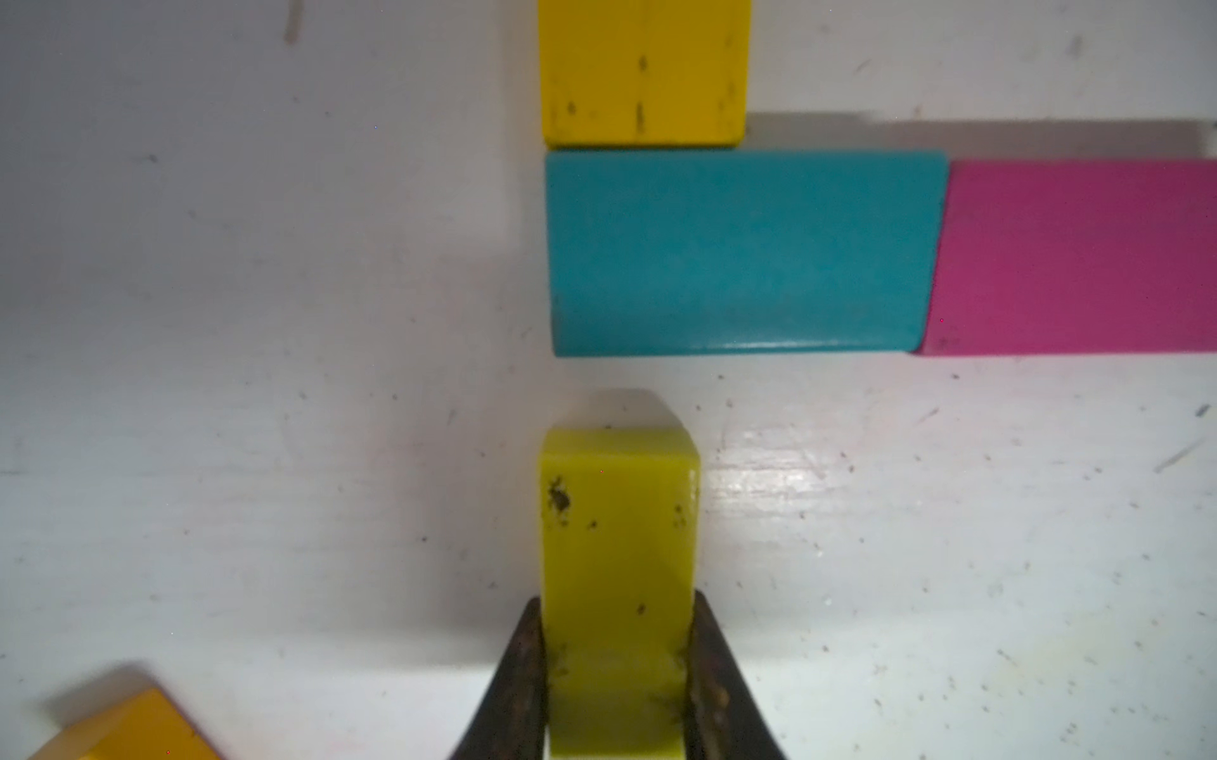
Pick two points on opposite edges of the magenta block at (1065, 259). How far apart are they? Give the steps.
True span ≈ 2.7 cm
Edges: (1065, 161), (1066, 353)
Apparent span = √((1066 - 1065)² + (353 - 161)²) = 192 px
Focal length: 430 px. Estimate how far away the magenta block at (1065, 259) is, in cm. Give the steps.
Depth = focal length · true span / apparent span = 430 · 2.7 / 192 = 6.0 cm
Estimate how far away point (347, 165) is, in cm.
7.0
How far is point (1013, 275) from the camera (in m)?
0.064
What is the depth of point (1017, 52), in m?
0.067
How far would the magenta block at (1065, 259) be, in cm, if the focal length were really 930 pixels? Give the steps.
Depth = focal length · true span / apparent span = 930 · 2.7 / 192 = 13.1 cm
